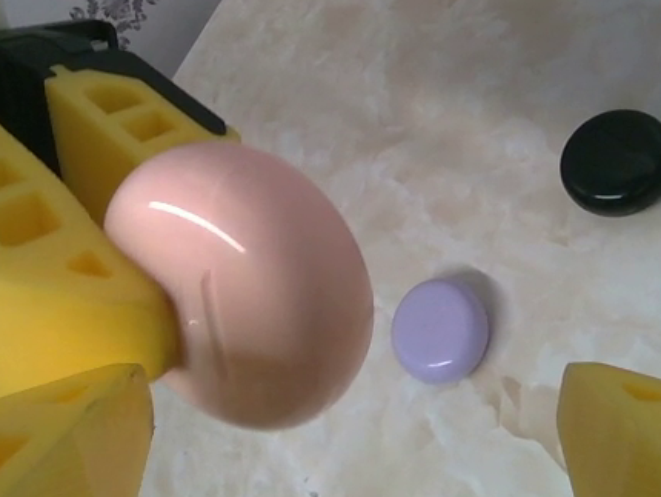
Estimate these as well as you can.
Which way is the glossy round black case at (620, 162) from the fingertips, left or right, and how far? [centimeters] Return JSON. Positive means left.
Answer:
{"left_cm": -11.4}
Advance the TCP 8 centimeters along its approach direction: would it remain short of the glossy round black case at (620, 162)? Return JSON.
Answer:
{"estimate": true}
